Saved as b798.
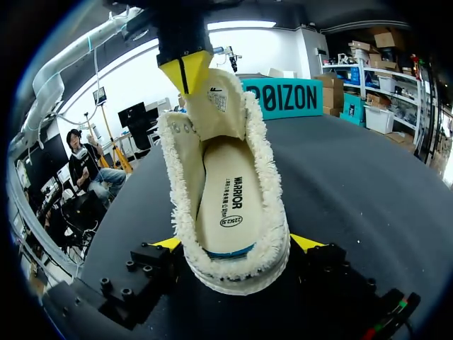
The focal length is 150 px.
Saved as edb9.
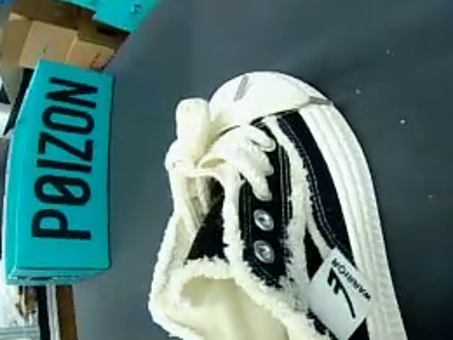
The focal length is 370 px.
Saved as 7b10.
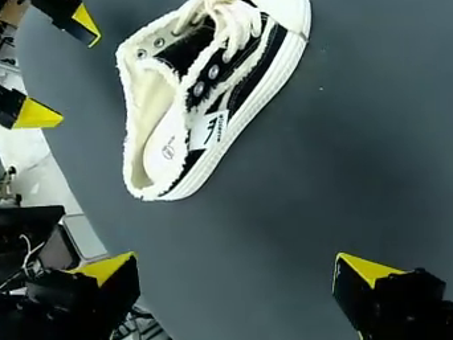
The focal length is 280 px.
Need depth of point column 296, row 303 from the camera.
The camera is 24.5 centimeters from point column 296, row 303.
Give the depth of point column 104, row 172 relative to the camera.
Somewhere near 33.4 centimeters.
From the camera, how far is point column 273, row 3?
Depth: 19.4 centimeters.
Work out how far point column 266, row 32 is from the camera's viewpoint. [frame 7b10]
Point column 266, row 32 sits about 20.8 centimeters away.
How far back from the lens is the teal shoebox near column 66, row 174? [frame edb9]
Around 51.6 centimeters.
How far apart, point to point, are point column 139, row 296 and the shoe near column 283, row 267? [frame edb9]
Looks like 32.4 centimeters.
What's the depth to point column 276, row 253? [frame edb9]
The camera is 15.6 centimeters from point column 276, row 253.
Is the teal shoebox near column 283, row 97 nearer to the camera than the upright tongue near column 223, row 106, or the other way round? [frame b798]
It's the upright tongue.
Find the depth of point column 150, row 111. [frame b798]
252.2 centimeters.
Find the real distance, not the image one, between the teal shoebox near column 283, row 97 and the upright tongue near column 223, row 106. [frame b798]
Straight line: 40.6 centimeters.
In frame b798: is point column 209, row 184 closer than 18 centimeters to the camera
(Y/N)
Y
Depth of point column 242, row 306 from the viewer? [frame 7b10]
About 26.4 centimeters from the camera.
